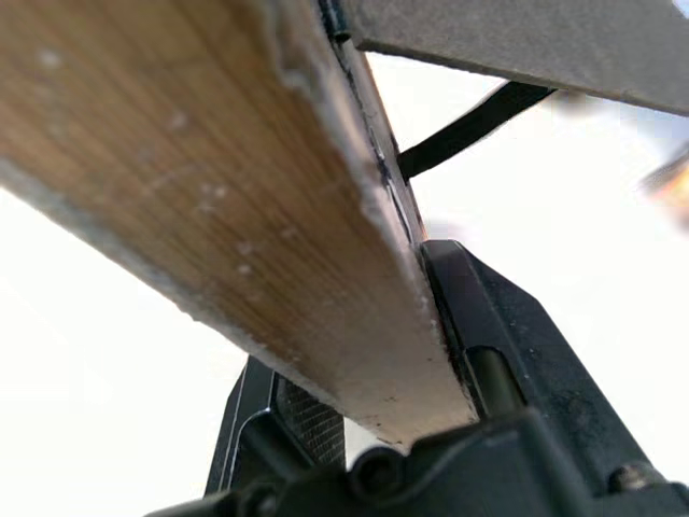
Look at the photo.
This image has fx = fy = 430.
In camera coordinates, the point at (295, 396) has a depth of 7.4 centimeters.
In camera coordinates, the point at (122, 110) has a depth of 4.1 centimeters.
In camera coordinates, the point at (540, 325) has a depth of 6.4 centimeters.
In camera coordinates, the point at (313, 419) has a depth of 7.8 centimeters.
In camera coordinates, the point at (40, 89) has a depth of 3.9 centimeters.
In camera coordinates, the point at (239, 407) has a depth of 7.1 centimeters.
